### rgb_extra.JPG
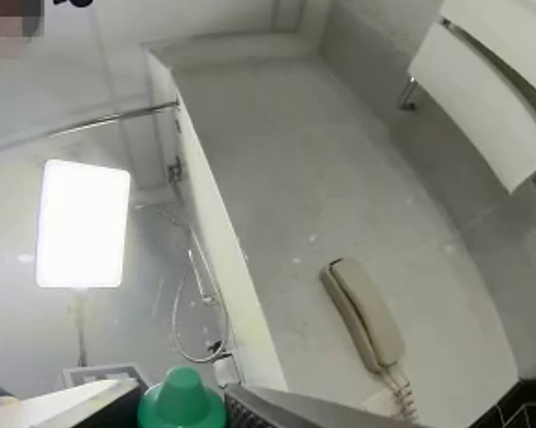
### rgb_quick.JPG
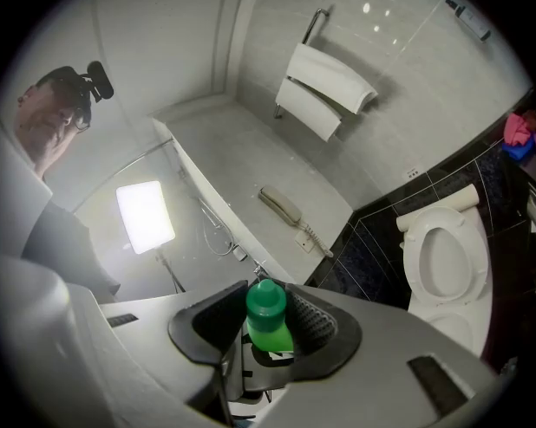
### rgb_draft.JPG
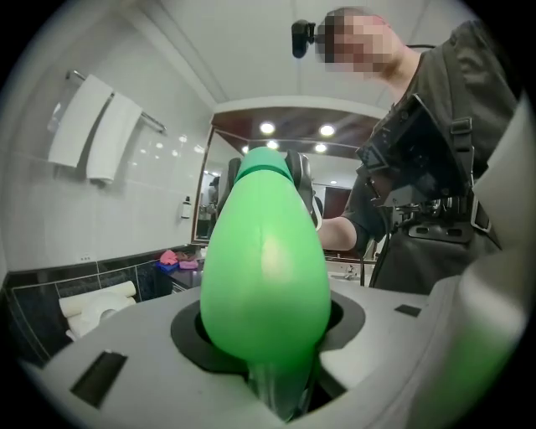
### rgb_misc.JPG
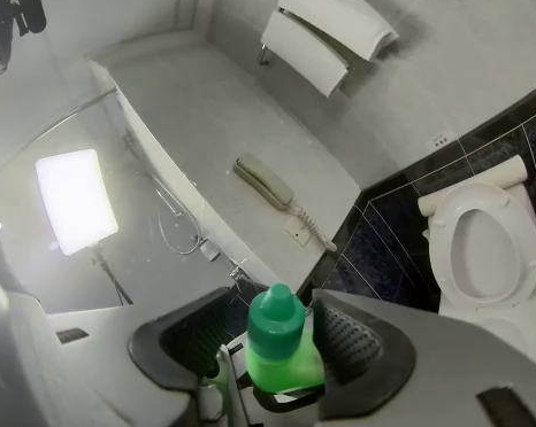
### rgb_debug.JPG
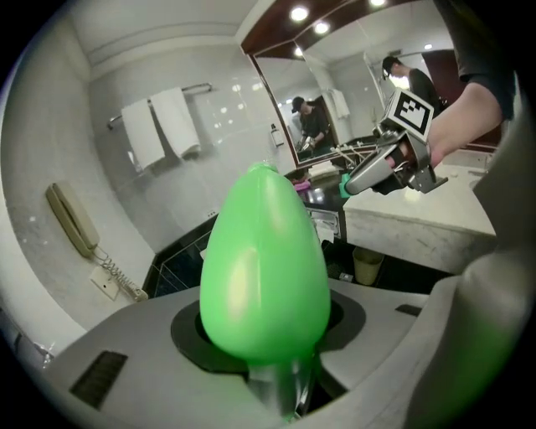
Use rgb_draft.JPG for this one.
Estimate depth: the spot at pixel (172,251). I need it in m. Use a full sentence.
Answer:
The depth of the spot at pixel (172,251) is 0.770 metres.
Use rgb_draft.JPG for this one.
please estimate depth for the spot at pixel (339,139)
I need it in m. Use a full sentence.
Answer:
The photo places the spot at pixel (339,139) at a depth of 0.946 metres.
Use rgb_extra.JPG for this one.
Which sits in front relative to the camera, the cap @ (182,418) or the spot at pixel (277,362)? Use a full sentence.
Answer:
Comparing the cap @ (182,418) with the spot at pixel (277,362), the nearer to the camera is the cap @ (182,418).
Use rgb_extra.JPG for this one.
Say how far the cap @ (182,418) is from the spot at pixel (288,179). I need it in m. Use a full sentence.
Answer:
Taking depth into account, the cap @ (182,418) and the spot at pixel (288,179) are 0.643 metres apart.
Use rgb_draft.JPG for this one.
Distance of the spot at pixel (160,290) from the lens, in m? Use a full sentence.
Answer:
The spot at pixel (160,290) appears at a camera distance of 0.612 metres.
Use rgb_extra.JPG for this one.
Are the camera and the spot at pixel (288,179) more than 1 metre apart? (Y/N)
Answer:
N
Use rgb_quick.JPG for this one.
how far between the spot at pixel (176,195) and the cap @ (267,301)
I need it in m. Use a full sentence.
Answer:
The Euclidean distance from the spot at pixel (176,195) to the cap @ (267,301) measures 1.277 metres.
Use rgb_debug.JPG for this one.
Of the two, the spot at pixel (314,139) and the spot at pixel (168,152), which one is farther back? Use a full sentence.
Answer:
Of the spot at pixel (314,139) and the spot at pixel (168,152), the one with the larger depth is the spot at pixel (314,139).
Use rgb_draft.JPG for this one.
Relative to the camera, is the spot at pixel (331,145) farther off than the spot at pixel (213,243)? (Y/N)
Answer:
Y
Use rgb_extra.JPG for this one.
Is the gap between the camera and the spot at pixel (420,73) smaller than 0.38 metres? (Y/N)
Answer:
N
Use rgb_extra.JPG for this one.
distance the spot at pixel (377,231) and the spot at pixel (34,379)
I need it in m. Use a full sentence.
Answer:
Measured in 3D, the distance from the spot at pixel (377,231) to the spot at pixel (34,379) is 1.413 metres.
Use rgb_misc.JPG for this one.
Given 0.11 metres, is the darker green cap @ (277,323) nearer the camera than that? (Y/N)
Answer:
Y
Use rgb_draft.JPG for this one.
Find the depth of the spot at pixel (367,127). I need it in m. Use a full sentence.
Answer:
The spot at pixel (367,127) is at a depth of 0.727 metres.
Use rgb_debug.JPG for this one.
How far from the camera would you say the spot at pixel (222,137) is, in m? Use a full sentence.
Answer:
Looking through the camera, the spot at pixel (222,137) is about 0.678 metres away.
